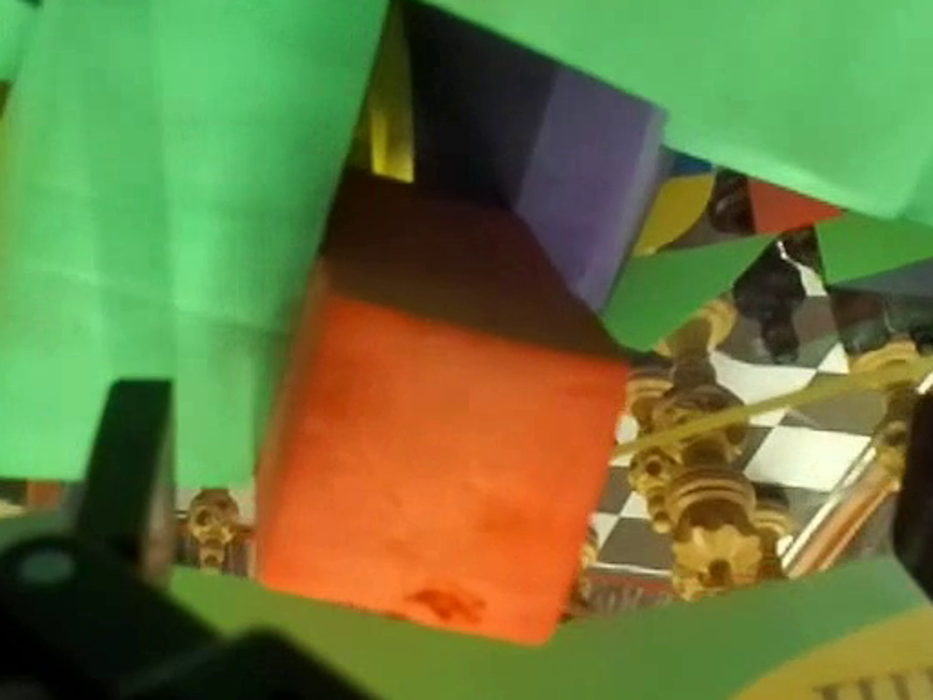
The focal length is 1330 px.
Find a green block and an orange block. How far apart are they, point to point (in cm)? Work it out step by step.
Green block: pixel (200, 46), depth: about 15.0 cm
Orange block: pixel (451, 391), depth: about 15.4 cm
Offset across the image: about 4.9 cm
Depth offset = 15.4 - 15.0 = 0.4 cm
Straight-line distance = sqrt(offset across the image^2 + depth offset^2) = sqrt(4.9^2 + 0.4^2) = 4.9 cm
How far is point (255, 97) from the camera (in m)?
0.154
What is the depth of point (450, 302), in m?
0.161
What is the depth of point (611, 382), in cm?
15.3
